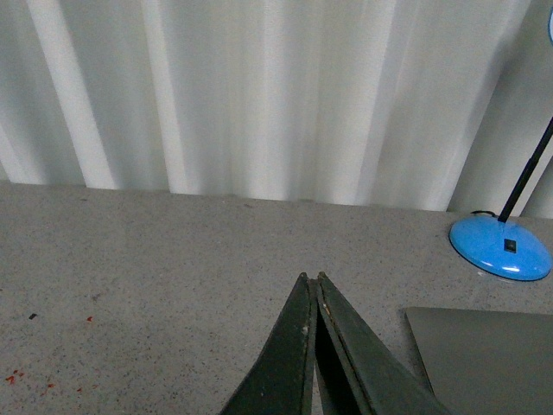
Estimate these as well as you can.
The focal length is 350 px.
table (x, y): <156, 259>
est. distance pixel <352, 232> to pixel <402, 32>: 0.290 m
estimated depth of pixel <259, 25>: 0.456 m
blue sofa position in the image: not visible
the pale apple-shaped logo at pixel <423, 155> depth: not in frame
